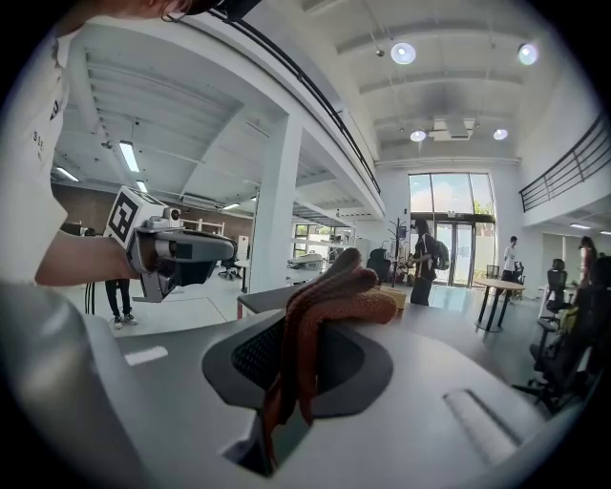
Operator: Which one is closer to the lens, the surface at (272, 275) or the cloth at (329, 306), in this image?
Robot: the cloth at (329, 306)
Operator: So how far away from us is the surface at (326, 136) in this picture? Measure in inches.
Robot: approx. 69.1 in
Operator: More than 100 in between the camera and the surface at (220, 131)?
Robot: no
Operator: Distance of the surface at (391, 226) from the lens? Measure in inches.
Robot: approx. 212.7 in
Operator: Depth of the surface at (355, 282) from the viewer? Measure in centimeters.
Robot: approx. 8.7 cm
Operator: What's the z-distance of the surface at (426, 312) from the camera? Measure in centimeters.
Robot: approx. 69.6 cm
